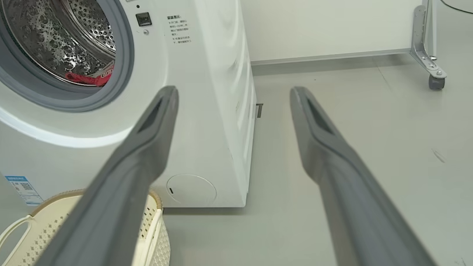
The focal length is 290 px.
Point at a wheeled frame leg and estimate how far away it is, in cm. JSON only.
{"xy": [436, 81], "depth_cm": 88.1}
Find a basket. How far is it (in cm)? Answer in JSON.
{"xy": [151, 259], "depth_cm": 43.5}
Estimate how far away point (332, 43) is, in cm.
102.6
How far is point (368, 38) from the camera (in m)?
1.002
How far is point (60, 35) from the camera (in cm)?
69.1
